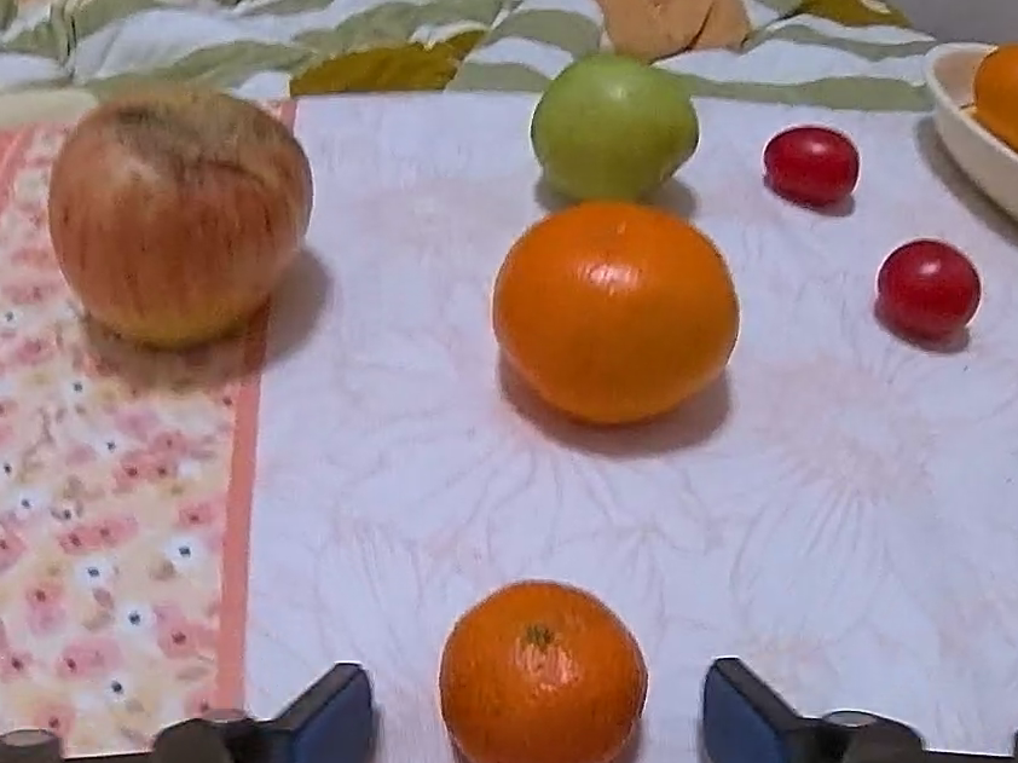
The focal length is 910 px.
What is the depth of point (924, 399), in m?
0.24
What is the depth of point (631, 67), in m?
0.27
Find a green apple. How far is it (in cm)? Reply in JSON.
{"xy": [612, 128], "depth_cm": 26.1}
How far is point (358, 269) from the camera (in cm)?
26.0
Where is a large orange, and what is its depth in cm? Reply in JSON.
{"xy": [612, 298], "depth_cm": 19.9}
